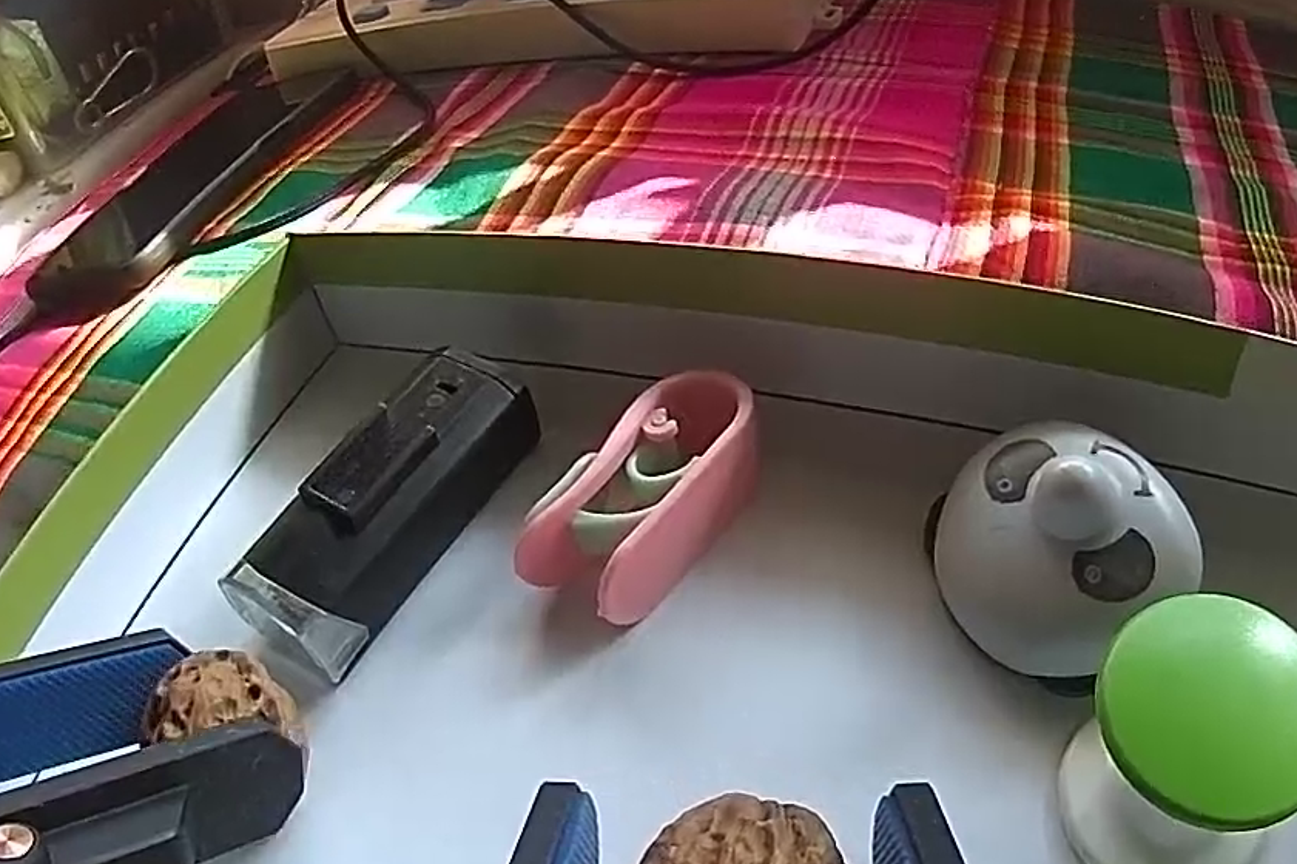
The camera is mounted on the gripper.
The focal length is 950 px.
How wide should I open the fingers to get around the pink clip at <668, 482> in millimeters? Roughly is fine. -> 25 mm
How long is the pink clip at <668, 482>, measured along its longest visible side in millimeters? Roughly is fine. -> 45 mm
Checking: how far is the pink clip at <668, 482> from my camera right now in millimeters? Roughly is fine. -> 160 mm
